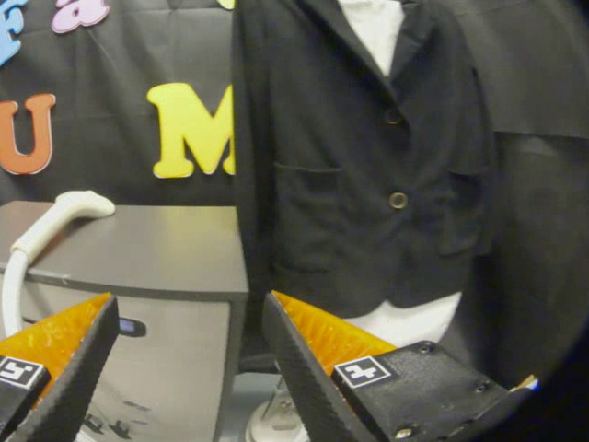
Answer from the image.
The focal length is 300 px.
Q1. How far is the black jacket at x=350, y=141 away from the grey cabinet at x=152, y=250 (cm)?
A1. 30.9

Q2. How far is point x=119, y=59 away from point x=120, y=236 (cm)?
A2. 63.1

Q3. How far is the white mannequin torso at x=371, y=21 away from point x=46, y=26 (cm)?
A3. 93.8

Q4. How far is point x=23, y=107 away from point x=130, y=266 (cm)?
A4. 79.6

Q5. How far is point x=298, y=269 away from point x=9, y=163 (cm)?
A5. 94.0

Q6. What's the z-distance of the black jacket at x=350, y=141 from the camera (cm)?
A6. 37.4

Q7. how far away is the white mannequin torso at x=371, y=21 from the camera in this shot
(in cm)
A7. 34.4

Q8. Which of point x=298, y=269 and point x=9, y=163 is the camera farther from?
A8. point x=9, y=163

